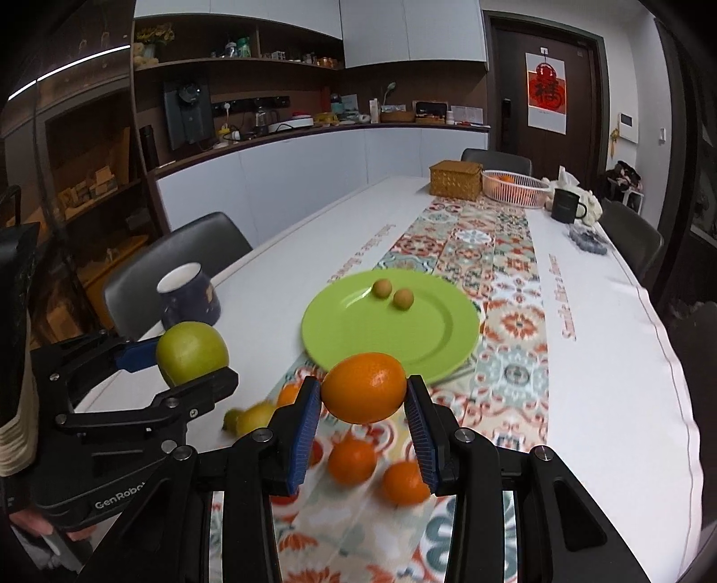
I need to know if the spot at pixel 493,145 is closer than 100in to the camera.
Yes.

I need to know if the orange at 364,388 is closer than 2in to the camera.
No.

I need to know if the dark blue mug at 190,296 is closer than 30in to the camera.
Yes.

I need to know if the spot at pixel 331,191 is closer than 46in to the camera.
No.

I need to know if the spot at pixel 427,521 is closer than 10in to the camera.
Yes.

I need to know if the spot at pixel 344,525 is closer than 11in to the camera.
Yes.

